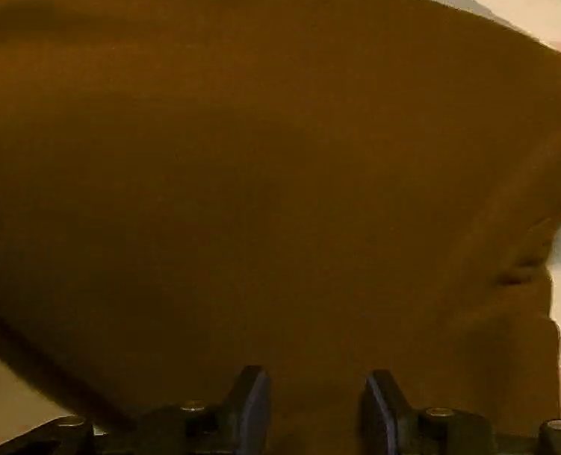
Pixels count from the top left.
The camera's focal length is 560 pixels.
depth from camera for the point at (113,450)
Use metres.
Roughly 0.084 metres.
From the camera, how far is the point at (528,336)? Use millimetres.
The point at (528,336) sits about 177 millimetres away.
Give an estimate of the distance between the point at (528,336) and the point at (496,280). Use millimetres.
My estimate is 32 millimetres.
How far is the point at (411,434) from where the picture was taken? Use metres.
Depth: 0.096 metres.
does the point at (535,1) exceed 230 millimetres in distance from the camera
yes
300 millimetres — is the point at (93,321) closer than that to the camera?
yes
